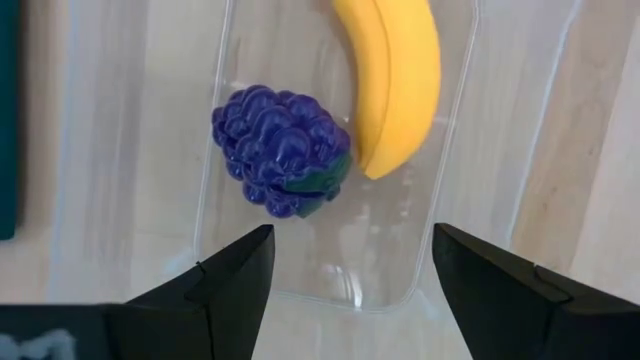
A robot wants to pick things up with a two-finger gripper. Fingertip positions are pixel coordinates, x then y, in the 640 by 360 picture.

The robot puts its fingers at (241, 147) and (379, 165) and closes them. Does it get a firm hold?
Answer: No

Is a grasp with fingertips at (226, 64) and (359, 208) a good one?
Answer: Yes

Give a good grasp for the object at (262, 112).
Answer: [[228, 197], [342, 91]]

